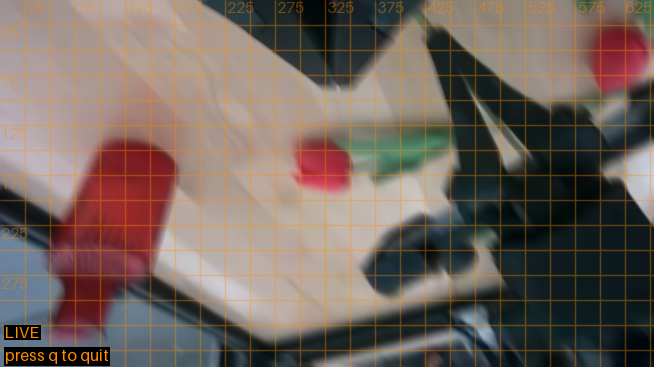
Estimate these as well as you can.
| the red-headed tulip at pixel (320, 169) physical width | 0.042 metres. |
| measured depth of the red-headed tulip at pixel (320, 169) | 0.305 metres. |
